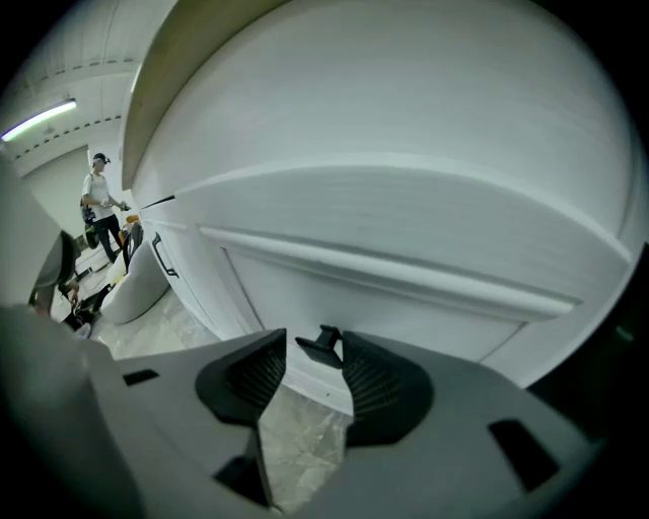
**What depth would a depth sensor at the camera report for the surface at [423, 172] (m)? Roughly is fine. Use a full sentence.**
The surface at [423, 172] appears at a camera distance of 0.04 m.

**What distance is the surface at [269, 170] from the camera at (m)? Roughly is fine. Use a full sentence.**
The picture puts the surface at [269, 170] at a depth of 0.06 m.

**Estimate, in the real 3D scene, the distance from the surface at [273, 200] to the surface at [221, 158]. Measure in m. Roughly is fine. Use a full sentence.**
The estimated distance from the surface at [221, 158] to the surface at [273, 200] is 0.05 m.

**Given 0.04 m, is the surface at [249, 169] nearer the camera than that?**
No

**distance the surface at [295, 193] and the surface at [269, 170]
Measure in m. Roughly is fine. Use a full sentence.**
The 3D distance between the surface at [295, 193] and the surface at [269, 170] comes to 0.02 m.

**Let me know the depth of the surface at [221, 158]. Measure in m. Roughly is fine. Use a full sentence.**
The distance between the lens and the surface at [221, 158] is 0.07 m.

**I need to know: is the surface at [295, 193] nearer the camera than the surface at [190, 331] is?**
Yes

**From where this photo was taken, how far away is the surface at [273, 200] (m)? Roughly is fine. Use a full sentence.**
From the viewpoint of this photo, the surface at [273, 200] is 0.07 m away.

